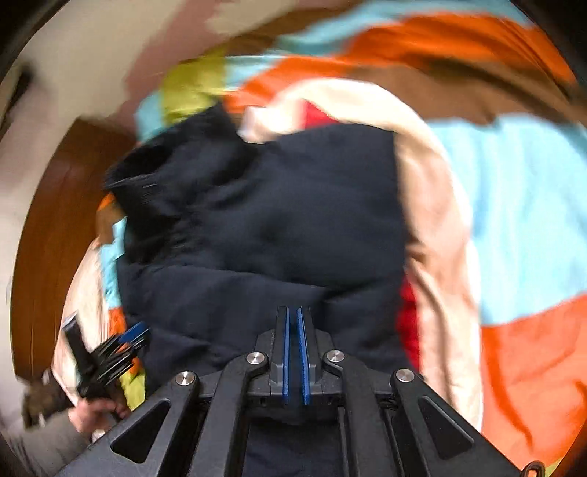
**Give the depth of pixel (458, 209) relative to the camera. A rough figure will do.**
around 15 cm

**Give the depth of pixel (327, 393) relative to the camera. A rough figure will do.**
around 7 cm

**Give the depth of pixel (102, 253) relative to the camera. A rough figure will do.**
around 55 cm

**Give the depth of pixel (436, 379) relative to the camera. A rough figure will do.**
around 13 cm

